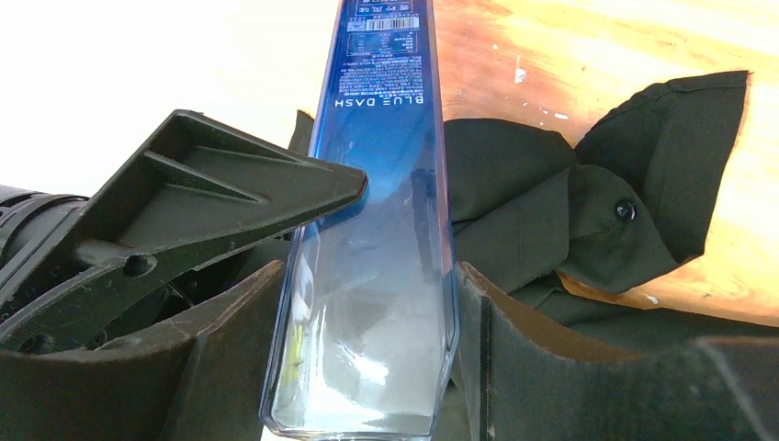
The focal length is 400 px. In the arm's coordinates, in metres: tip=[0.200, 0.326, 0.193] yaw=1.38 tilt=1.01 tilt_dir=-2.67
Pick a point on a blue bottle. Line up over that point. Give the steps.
Blue bottle: pixel (366, 323)
Where the gripper would land: (370, 270)
Error right in the image ≈ 0.018 m
Error up in the image ≈ -0.012 m
Image right, in the arm's axes = (cos(yaw), sin(yaw)) = (cos(1.38), sin(1.38)) = (0.190, 0.982)
Image up, in the arm's axes = (-sin(yaw), cos(yaw)) = (-0.982, 0.190)
Move = error right × image right + error up × image up = 0.018 × (0.190, 0.982) + (-0.012) × (-0.982, 0.190) = (0.015, 0.015) m
New position = tip + move = (0.200, 0.326) + (0.015, 0.015) = (0.215, 0.341) m
Length of the move = √(0.015² + 0.015²) = 0.021 m
Lined up before moving (within 0.02 m)? 0.021 ≥ 0.02, so no
